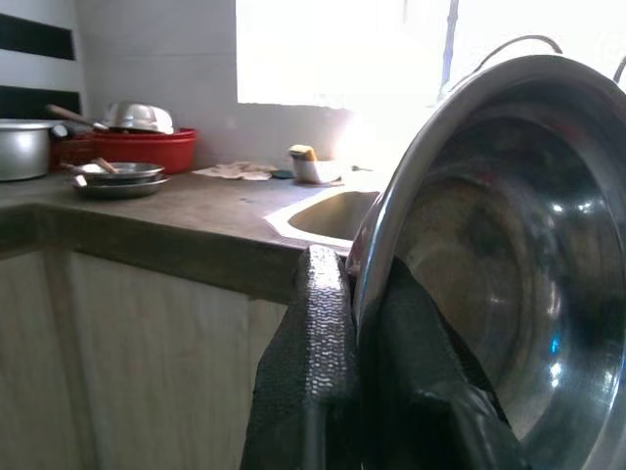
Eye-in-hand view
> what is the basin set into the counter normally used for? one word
washing
> Checking: how far is the spot at pixel (x=126, y=286) from my camera right now? I need it in centimetres.
68.7 cm
> Which is nearer to us in this shot, the spot at pixel (x=348, y=39) or the steel bowl at (x=499, y=284)?
the steel bowl at (x=499, y=284)
> Which one is less deep in the scene, the spot at pixel (x=527, y=76) or the spot at pixel (x=528, y=382)?
the spot at pixel (x=527, y=76)
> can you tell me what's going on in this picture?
a black gripper is holding a shiny metal bowl in a kitchen, with a counter, a sink and some dishes behind it.
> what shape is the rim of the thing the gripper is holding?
round
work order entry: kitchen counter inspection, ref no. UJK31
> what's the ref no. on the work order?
UJK31
